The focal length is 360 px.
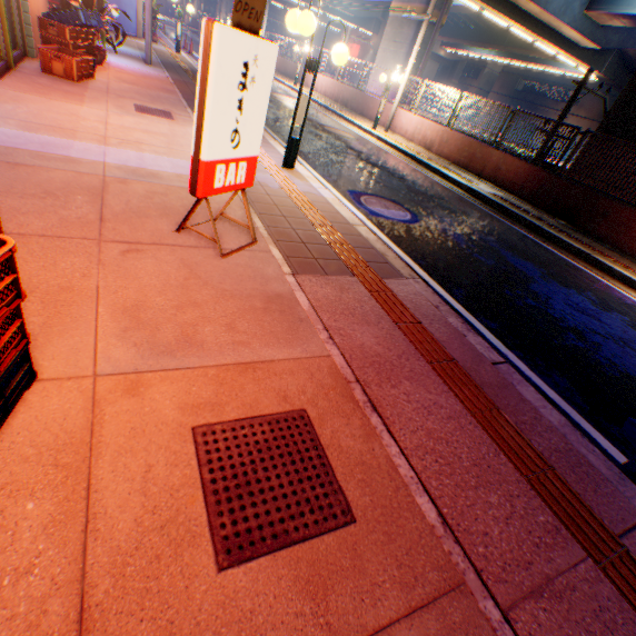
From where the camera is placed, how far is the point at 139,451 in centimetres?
167

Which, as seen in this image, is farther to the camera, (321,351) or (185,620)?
(321,351)

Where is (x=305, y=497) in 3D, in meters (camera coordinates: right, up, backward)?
(-0.06, -0.87, -1.73)

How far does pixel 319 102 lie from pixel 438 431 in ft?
66.4

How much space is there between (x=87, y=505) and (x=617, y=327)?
6.89m

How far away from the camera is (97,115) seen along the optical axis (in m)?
5.66

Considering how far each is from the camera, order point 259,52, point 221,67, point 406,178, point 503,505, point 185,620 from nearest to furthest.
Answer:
point 185,620, point 503,505, point 221,67, point 259,52, point 406,178

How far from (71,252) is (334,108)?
18991 mm

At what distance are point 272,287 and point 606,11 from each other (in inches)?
1059

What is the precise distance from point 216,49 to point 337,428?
2606 millimetres

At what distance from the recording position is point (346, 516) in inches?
67.6

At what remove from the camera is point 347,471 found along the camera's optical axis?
1.91 meters

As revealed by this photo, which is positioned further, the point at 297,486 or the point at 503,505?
the point at 503,505

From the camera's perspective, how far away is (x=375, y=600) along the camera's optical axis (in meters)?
1.47

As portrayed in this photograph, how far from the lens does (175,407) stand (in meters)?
1.91

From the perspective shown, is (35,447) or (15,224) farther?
(15,224)

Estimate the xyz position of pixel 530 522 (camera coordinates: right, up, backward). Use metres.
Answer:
(1.19, -1.14, -1.99)

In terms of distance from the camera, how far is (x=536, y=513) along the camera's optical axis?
205cm

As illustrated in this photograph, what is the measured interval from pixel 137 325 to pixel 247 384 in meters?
0.83

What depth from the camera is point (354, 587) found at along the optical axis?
149 centimetres

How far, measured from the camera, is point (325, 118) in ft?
51.5

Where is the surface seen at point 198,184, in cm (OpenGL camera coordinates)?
(-98, 110, -290)

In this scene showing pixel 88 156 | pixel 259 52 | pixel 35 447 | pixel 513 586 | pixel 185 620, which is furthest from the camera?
pixel 88 156
